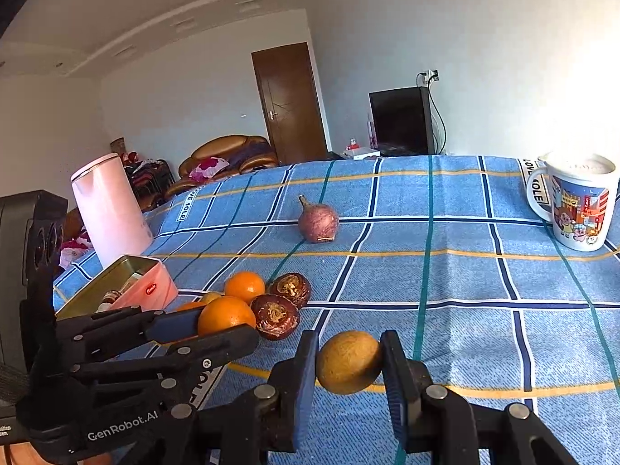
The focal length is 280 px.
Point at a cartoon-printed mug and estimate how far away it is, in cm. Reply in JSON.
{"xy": [575, 201], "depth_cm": 20.8}
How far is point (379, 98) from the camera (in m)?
1.76
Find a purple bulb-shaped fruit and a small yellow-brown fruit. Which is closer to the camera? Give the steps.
Purple bulb-shaped fruit: pixel (319, 224), depth ≈ 31.6 cm
Small yellow-brown fruit: pixel (349, 362), depth ≈ 10.2 cm
Compare the depths: 10.2 < 31.6
Answer: small yellow-brown fruit
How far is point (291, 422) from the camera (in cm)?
7.0
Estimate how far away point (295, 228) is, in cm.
37.8
